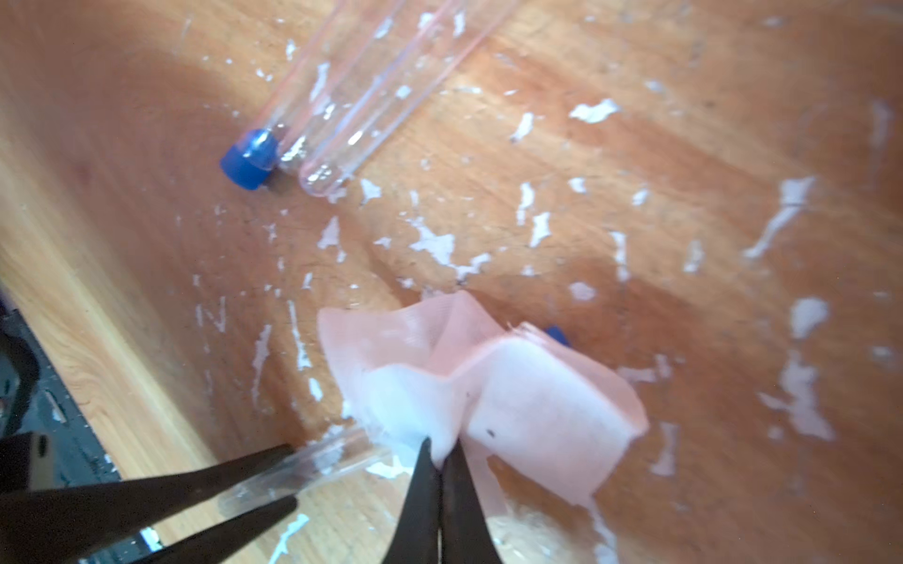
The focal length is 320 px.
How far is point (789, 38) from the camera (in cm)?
7.9
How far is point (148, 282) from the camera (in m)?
0.17
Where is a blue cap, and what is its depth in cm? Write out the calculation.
Pixel: (246, 163)
Endpoints: (232, 180), (272, 137)
Span in the image = √((272 - 232)² + (180 - 137)²) = 59 px
True span ≈ 2.3 cm
Depth = focal length × true span / span in the image = 320 × 2.3 / 59 = 12.5 cm
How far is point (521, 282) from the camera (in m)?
0.10
